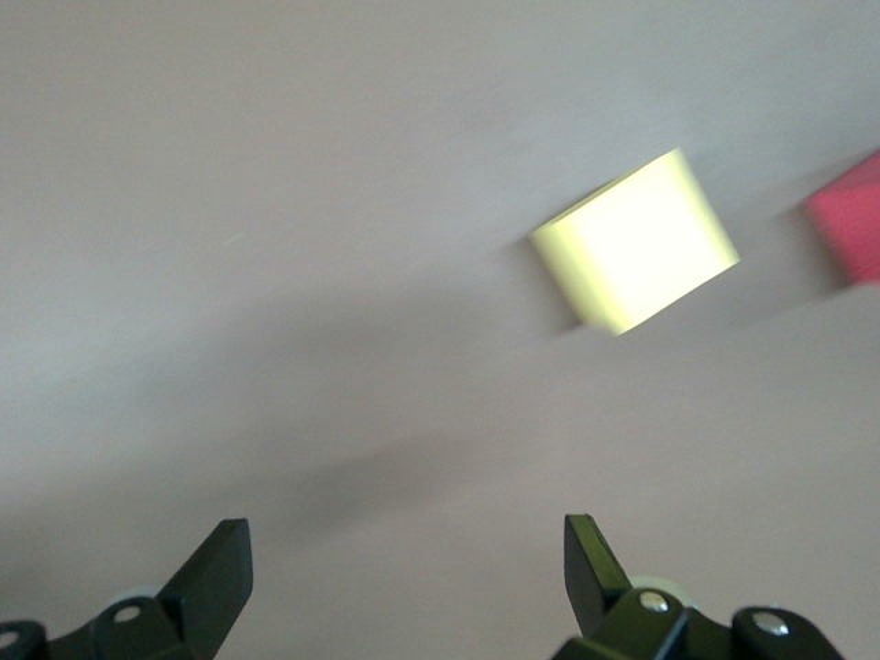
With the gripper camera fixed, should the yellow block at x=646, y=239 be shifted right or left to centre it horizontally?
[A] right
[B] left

[B] left

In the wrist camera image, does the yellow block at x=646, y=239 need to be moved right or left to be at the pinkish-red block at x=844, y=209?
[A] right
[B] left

[A] right

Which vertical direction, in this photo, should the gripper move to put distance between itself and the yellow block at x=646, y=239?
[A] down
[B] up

[A] down

